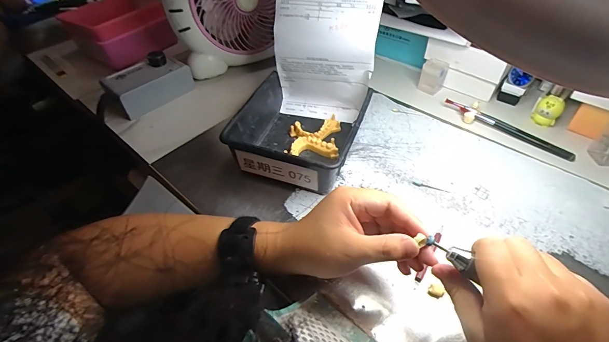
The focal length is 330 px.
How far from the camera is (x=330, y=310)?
319 millimetres

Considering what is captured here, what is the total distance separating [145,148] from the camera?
1.992 ft

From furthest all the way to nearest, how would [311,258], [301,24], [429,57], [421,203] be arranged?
[429,57], [301,24], [421,203], [311,258]

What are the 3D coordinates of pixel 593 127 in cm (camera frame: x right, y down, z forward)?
(42.5, -6.4, 47.9)

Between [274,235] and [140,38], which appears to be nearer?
[274,235]

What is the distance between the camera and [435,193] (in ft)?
1.397

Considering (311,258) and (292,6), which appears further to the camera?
(292,6)

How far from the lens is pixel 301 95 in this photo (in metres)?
0.544

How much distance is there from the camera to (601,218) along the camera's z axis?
38.7 centimetres

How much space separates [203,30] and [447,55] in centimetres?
43.2

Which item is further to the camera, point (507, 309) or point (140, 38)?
point (140, 38)

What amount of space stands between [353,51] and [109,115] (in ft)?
1.305

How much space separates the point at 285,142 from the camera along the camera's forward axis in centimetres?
49.8

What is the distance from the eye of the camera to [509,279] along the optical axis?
0.214 metres

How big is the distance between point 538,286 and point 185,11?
1.936 feet

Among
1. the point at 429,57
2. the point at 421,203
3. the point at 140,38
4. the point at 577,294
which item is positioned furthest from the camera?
the point at 140,38

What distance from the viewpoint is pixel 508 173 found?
17.56 inches

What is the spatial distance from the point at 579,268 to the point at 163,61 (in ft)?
2.199

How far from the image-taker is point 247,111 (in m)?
0.464

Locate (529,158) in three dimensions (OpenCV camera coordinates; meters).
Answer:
(0.325, -0.018, 0.472)

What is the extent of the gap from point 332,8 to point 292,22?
6.0 centimetres

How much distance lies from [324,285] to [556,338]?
0.201 m

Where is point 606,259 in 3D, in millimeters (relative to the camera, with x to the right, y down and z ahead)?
(327, 96, 352)
